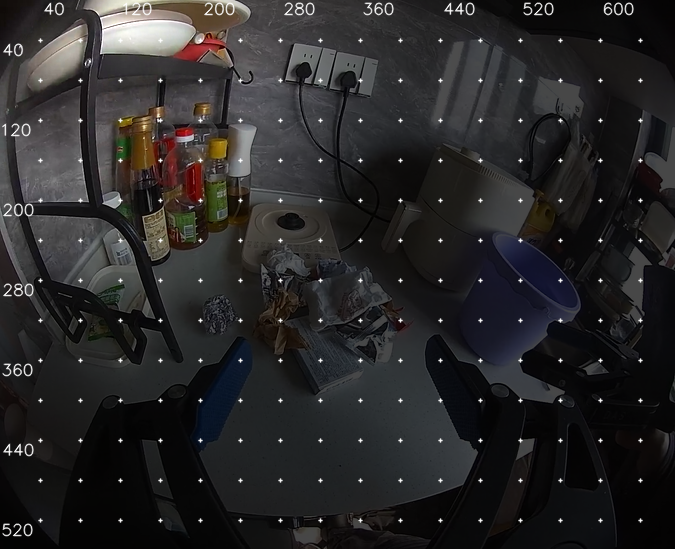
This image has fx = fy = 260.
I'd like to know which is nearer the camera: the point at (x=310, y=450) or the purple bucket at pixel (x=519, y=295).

the point at (x=310, y=450)

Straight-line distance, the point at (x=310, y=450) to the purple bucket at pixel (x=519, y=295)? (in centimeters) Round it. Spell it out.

thirty-one centimetres

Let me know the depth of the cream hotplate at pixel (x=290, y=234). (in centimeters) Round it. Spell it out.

forty-eight centimetres

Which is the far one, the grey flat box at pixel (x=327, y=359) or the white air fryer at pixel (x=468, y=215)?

the white air fryer

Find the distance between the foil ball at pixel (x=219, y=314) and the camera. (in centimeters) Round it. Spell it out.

thirty centimetres

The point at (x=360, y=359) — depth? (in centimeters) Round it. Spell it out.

thirty-three centimetres

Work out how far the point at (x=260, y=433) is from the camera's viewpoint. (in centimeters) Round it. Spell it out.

twenty-three centimetres

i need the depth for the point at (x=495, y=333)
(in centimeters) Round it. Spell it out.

thirty-three centimetres

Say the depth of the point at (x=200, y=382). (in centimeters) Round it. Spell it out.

seven centimetres

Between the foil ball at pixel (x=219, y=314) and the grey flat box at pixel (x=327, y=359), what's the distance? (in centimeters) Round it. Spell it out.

fourteen centimetres

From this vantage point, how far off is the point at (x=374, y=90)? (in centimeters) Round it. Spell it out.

forty-four centimetres

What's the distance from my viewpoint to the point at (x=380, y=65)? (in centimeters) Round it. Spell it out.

forty centimetres

